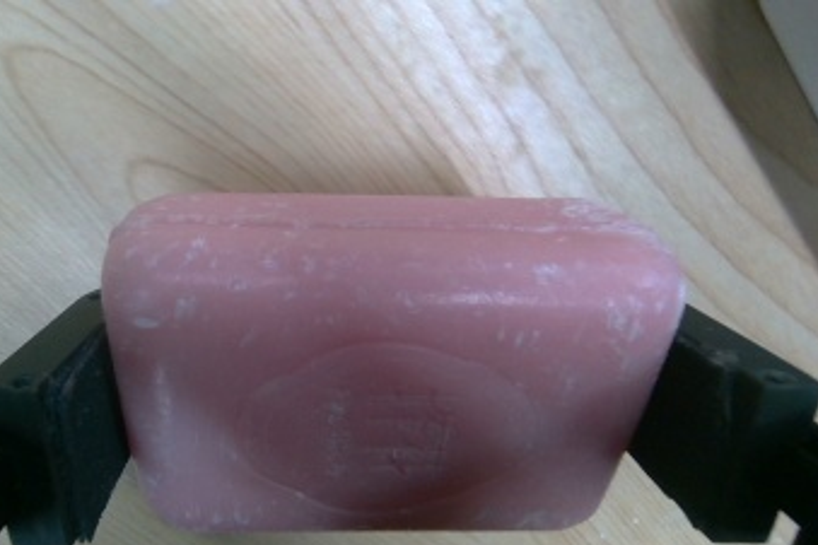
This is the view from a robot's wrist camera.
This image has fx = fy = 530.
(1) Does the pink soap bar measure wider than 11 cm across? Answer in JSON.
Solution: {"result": false}
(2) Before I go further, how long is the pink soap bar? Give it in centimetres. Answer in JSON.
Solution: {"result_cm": 7.0}
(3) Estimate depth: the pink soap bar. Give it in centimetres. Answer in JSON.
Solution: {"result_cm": 6.4}
